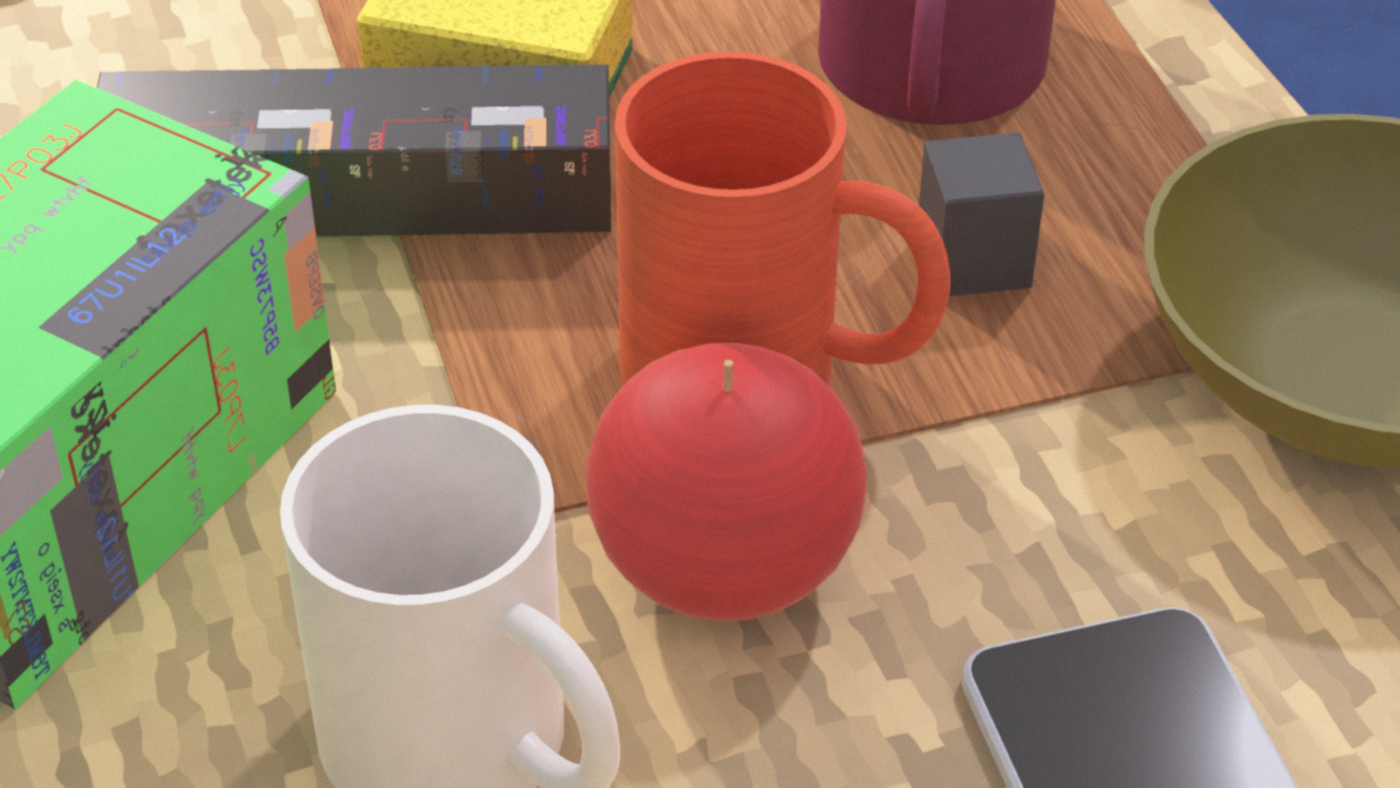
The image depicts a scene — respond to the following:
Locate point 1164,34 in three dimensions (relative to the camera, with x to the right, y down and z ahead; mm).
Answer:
(177, -137, 959)

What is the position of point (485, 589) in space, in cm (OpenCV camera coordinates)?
(-5.4, 4.9, 63.4)

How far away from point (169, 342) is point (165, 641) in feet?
0.30

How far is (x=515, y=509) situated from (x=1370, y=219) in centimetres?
33.3

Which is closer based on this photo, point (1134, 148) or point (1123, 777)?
point (1123, 777)

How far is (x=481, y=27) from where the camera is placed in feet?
2.93

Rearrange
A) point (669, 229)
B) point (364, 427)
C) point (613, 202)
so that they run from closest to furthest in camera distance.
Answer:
point (364, 427), point (669, 229), point (613, 202)

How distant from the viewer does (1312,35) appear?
7.408ft

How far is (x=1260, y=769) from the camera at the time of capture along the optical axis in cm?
70.2

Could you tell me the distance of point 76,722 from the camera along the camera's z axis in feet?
2.37

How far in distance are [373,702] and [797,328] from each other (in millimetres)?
191

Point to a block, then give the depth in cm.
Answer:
(984, 210), 82.3 cm

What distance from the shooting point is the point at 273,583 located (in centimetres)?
75.9

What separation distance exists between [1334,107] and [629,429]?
1599mm

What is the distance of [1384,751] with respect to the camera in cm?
71.8

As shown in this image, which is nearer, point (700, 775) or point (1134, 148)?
point (700, 775)

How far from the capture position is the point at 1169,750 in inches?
27.83

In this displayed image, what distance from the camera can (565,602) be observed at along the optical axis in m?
0.76
